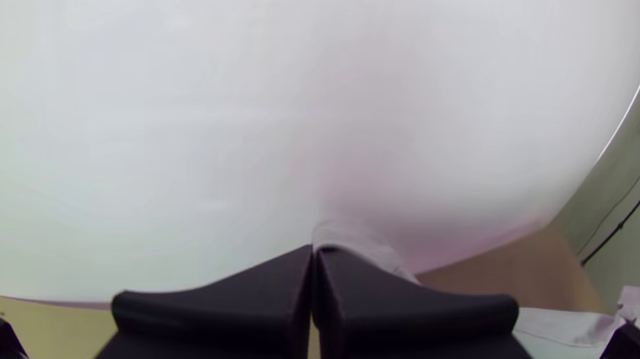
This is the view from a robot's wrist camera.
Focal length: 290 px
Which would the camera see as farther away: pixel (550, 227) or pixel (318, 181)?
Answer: pixel (550, 227)
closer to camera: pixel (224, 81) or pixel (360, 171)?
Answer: pixel (224, 81)
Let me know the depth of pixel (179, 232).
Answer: roughly 22.5 centimeters
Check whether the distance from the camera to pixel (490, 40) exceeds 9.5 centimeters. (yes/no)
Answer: yes
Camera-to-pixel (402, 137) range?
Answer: roughly 24.0 centimeters
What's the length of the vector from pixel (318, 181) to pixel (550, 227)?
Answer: roughly 75.5 centimeters
